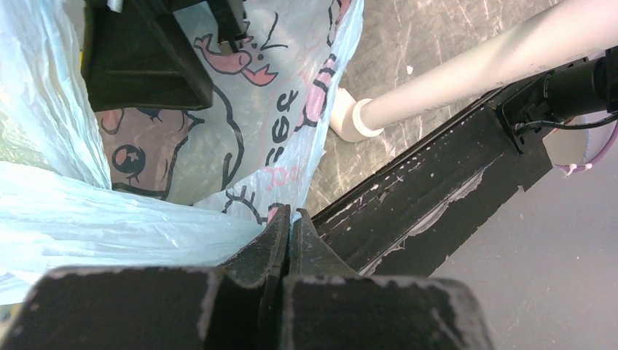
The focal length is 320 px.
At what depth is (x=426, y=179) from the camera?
0.35 m

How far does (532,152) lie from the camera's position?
1.326ft

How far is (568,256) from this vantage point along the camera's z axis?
42.1 cm

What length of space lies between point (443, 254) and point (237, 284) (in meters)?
0.35

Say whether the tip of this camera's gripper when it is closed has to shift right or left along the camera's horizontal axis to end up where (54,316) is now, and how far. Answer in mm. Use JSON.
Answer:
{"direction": "left", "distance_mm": 19}

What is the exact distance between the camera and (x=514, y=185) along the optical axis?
390 millimetres

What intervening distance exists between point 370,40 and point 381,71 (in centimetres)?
3.5

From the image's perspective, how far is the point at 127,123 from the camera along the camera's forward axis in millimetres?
238

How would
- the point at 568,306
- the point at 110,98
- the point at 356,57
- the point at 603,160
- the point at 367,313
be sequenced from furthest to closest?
the point at 603,160 > the point at 568,306 > the point at 356,57 > the point at 110,98 > the point at 367,313

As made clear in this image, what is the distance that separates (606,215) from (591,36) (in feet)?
1.59

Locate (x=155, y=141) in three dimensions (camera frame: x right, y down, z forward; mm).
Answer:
(-120, -28, 247)

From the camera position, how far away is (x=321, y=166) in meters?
0.30

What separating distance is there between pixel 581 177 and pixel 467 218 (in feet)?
0.73

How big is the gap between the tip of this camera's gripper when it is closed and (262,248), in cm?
5.6

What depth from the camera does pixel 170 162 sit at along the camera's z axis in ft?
0.83

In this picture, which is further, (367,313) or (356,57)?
(356,57)

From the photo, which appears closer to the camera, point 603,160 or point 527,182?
point 527,182

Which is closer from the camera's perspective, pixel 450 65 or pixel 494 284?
pixel 450 65

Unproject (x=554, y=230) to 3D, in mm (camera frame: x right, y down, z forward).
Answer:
(328, 71, 413)

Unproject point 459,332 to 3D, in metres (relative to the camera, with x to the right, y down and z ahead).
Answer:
(0.015, 0.015, 0.030)

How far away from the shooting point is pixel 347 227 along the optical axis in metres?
0.31

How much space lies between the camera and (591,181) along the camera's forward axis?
446mm

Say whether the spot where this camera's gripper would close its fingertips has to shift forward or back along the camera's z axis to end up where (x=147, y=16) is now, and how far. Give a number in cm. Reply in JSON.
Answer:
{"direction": "back", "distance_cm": 2.0}

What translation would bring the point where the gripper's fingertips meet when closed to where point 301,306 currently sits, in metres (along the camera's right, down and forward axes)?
(0.005, -0.004, -0.118)

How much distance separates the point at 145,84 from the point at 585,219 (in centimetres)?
55.9

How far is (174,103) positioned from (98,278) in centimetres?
15.3

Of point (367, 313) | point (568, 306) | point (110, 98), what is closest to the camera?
point (367, 313)
